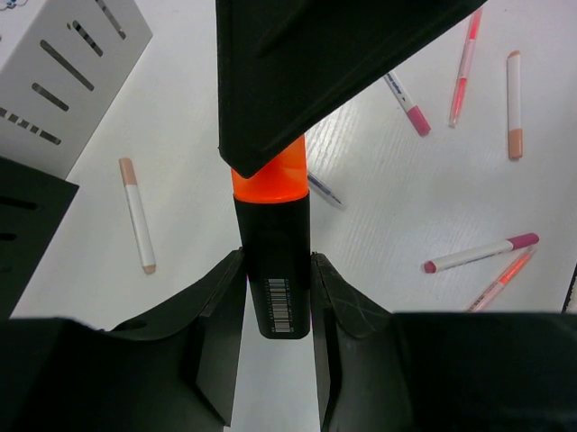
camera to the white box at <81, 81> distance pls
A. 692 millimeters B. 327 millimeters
B
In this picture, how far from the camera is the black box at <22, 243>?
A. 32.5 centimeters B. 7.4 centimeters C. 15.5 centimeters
A
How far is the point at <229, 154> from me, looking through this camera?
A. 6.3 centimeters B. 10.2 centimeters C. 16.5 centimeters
B
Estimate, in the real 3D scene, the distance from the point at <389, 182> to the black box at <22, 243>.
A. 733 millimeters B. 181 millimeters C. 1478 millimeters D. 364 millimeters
D
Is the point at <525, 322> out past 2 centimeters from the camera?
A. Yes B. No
A
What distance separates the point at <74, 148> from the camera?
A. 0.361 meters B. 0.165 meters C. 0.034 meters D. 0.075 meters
A
